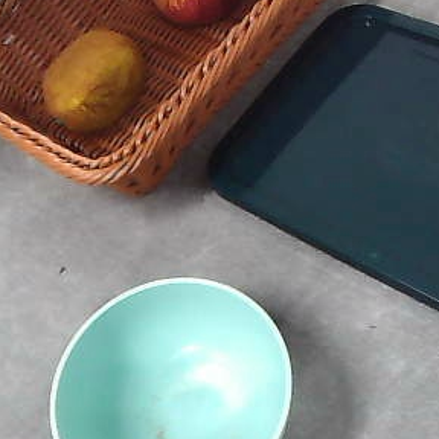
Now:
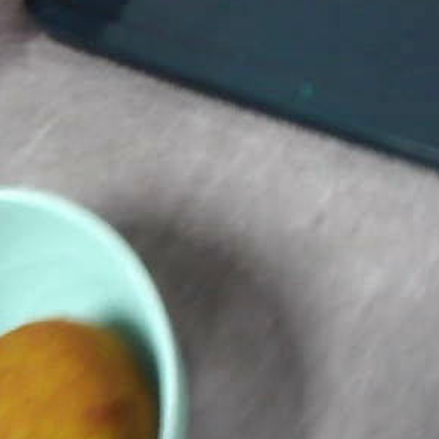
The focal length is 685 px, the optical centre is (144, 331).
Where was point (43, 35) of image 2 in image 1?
[214, 192]
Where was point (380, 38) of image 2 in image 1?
[420, 233]
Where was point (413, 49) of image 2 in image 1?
[438, 243]
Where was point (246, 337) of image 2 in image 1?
[321, 386]
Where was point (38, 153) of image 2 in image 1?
[204, 260]
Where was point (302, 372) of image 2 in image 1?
[352, 410]
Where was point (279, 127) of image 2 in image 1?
[355, 271]
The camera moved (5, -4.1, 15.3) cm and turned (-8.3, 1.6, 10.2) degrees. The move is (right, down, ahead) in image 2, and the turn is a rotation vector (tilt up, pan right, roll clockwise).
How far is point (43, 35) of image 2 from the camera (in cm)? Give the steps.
Same point in image 1: (214, 192)
Lens distortion: small
Corrected for the turn = (214, 192) rotated by (8.3, -1.6, -10.2) degrees = (162, 77)
Parallax in x = 162 − 43 = 119 px
Pixels from centre = 162 − 144 = 18 px
Depth = (focal length × move right − pixels from centre × move ahead) / parallax = (685 × 5 − 18 × 15.3) / 119 = (3425 − 275.4) / 119 = 3149.6 / 119 = 26.5 cm
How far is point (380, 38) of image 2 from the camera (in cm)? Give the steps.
Same point in image 1: (420, 233)
Lens distortion: small
Corrected for the turn = (420, 233) rotated by (8.3, -1.6, -10.2) degrees = (377, 83)
Parallax in y = 83 − 38 = 45 px
Pixels from centre = 83 − 331 = -248 px
Depth = (focal length × move down − pixels from centre × move ahead) / parallax = (685 × (-4.1) − (-248) × 15.3) / 45 = (-2808.5 − (-3794.4)) / 45 = 985.9 / 45 = 21.9 cm
